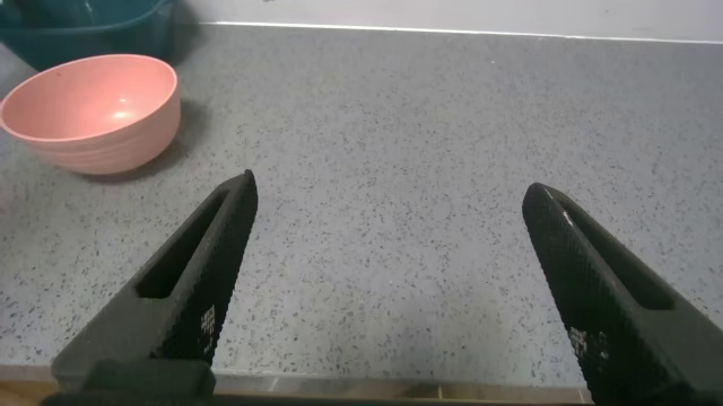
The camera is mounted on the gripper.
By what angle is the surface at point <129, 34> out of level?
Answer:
68 degrees
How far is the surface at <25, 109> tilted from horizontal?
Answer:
68 degrees
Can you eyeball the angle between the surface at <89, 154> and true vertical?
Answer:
15 degrees
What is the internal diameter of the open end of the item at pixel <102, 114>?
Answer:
13.5 centimetres
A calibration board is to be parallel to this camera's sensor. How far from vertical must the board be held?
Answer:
46 degrees
